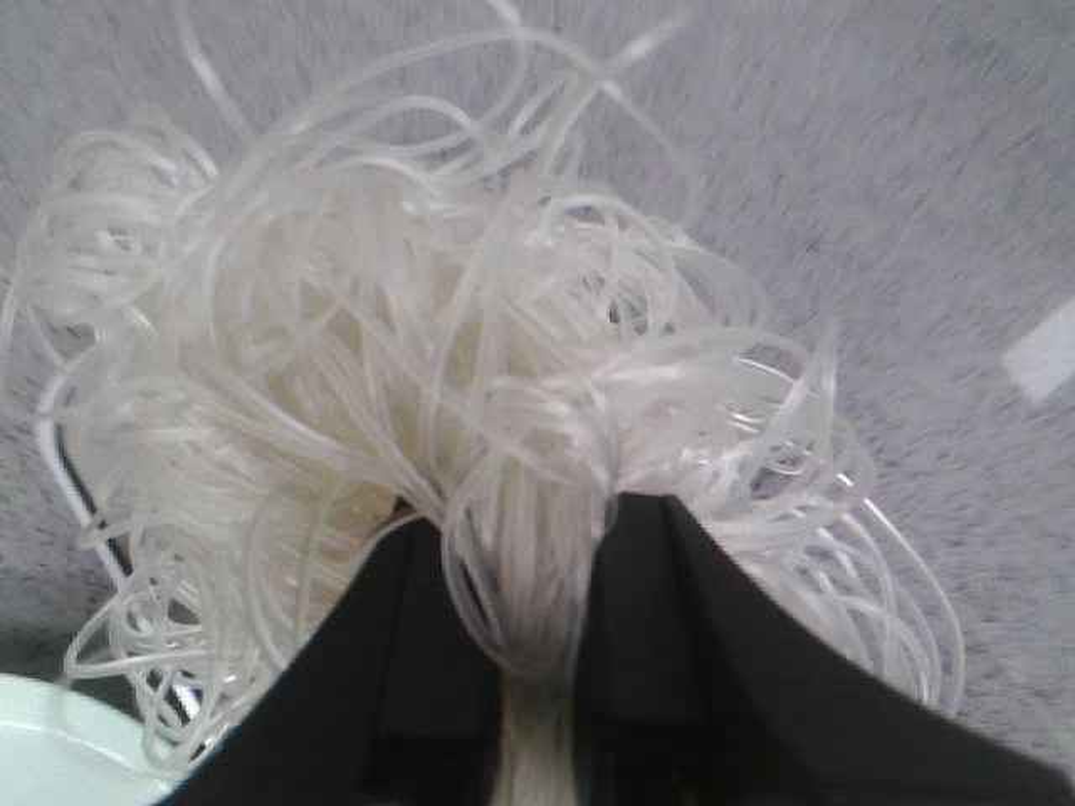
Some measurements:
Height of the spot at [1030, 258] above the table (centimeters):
0.0
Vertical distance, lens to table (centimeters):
24.5
